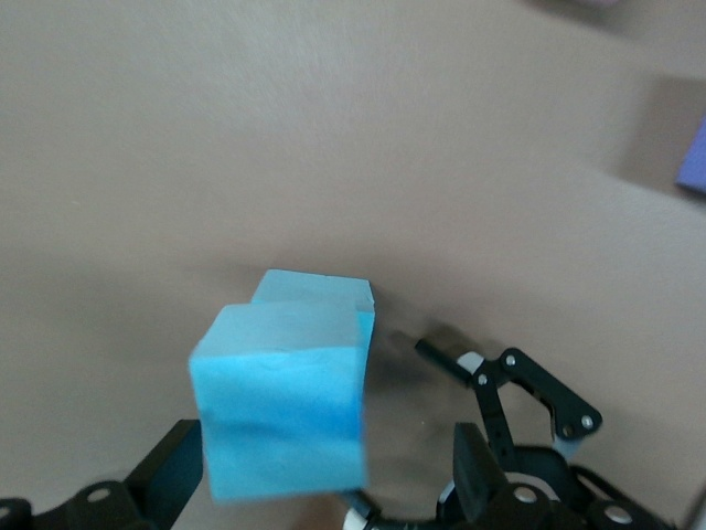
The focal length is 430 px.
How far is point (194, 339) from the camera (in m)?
0.272
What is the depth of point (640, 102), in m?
0.244
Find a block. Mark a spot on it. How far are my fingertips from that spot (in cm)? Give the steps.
Where the fingertips would meet: at (329, 431), depth ~ 16.4 cm
Block: at (278, 378), depth ~ 15.3 cm
Ahead = object depth - fingertip depth = 15.3 - 16.4 = -1.1 cm
Right of the fingertips ~ -1.8 cm
Down from the fingertips ~ -2.3 cm
Distance = sqrt(ahead**2 + right**2 + down**2) = sqrt((-1.1)**2 + (-1.8)**2 + (-2.3)**2) = 3.1 cm
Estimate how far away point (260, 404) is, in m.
0.155
